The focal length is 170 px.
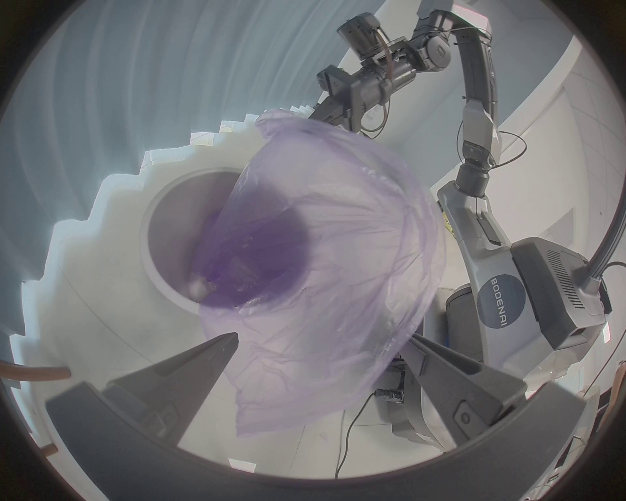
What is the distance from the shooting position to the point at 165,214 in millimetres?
176

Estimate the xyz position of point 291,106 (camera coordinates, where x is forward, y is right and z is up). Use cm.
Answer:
(107.5, -16.6, 114.1)

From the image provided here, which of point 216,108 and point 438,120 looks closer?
point 216,108

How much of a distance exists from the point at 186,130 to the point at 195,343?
2.232ft

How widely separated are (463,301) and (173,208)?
51.9cm

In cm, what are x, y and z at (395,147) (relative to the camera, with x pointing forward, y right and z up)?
(164.6, 95.5, 119.0)

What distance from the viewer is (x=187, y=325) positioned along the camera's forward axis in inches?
11.43

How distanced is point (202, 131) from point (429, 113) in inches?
79.33

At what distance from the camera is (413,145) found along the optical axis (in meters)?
1.383

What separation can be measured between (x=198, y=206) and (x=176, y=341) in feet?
0.918

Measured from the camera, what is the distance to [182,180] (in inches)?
6.89

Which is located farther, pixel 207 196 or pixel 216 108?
pixel 216 108

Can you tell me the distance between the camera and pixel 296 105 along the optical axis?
1.125m

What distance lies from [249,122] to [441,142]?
1.447m

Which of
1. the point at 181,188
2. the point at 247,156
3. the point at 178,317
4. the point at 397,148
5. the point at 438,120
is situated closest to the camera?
the point at 181,188

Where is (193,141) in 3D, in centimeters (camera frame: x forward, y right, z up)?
(52.2, -48.8, 44.5)

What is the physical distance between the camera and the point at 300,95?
3.420 ft

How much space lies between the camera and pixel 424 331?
30.7 centimetres

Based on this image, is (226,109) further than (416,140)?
No

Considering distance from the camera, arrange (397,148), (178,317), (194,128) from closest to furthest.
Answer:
(178,317), (194,128), (397,148)

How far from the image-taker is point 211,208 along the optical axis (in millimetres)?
241

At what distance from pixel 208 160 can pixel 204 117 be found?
0.176 metres

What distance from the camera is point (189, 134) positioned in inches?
18.22
